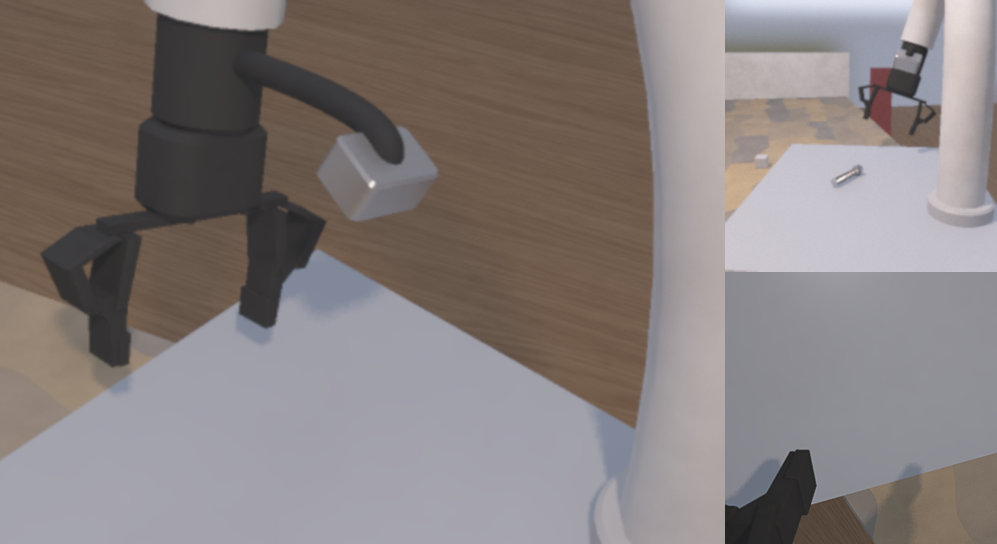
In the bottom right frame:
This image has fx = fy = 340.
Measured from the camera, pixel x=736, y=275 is 6 in away.
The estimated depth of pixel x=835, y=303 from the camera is 7 in.
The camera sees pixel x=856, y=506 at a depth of 9 in.
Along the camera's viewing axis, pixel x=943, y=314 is 7 in out.
